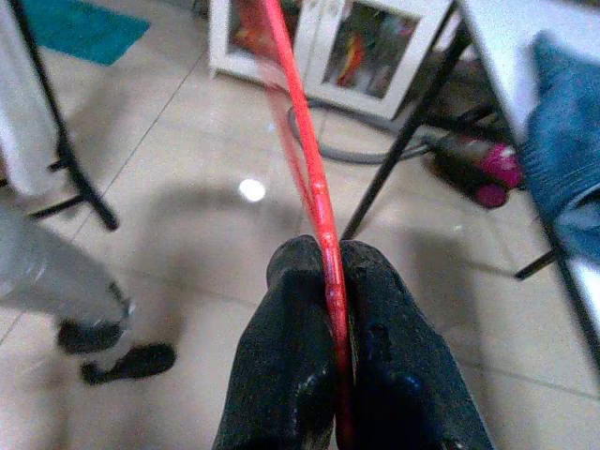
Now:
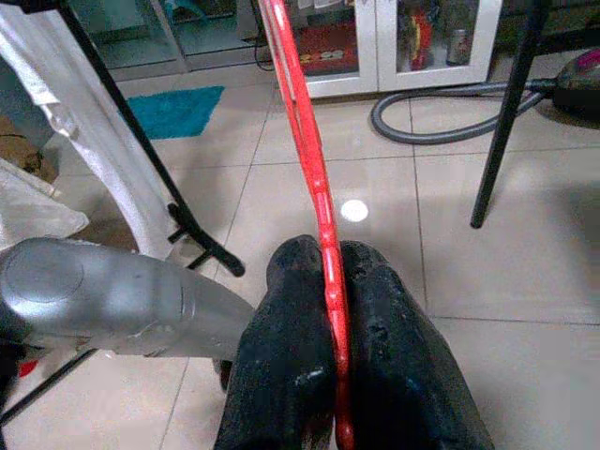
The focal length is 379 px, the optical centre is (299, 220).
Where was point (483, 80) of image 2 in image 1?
[389, 117]
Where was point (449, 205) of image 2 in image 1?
hidden
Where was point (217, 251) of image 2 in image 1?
[92, 198]
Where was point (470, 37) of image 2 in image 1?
[391, 75]
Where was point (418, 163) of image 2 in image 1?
hidden
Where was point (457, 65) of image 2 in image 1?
[373, 96]
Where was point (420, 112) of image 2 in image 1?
[331, 126]
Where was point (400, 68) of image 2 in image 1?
[327, 79]
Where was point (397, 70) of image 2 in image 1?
[324, 80]
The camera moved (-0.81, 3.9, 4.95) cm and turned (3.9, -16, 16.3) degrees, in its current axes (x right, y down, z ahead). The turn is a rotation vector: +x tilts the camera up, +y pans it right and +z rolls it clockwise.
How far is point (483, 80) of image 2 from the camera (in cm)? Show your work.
In image 1: (389, 117)
Lens distortion: small
Without the rotation = (389, 117) rotated by (-3.9, 16, -16.3) degrees = (474, 97)
Parallax in y = 97 - 80 = 17 px
Pixels from centre = 97 - 220 = -123 px
Depth = (focal length * move down - pixels from centre * move ahead) / parallax = (379 * 3.9 - (-123) * 4.95) / 17 = (1478.1 - (-608.85)) / 17 = 2086.95 / 17 = 122.8 cm
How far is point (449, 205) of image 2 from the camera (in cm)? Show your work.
In image 1: hidden, so can't triangulate
Depth by eye: about 97.9 cm
